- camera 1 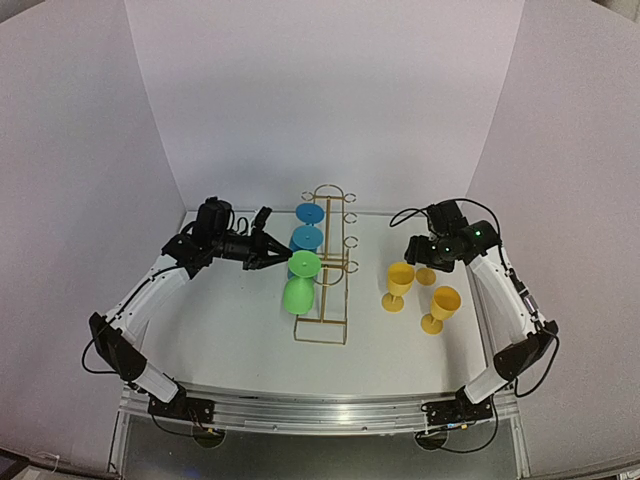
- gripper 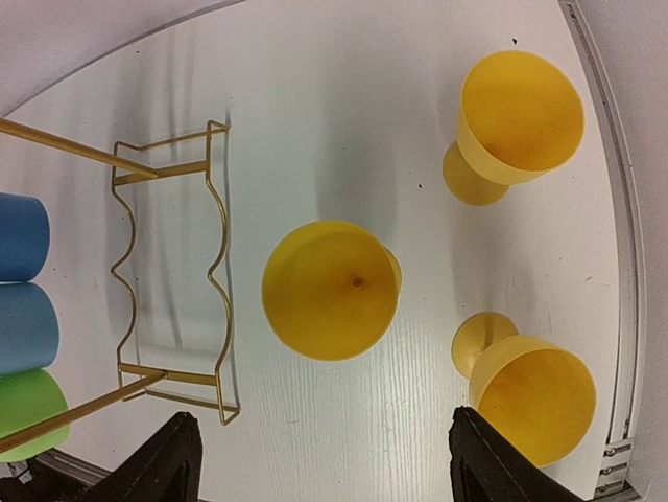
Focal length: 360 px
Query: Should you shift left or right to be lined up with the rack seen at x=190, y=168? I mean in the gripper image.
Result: left
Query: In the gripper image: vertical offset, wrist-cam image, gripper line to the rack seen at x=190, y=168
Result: up 0.006 m
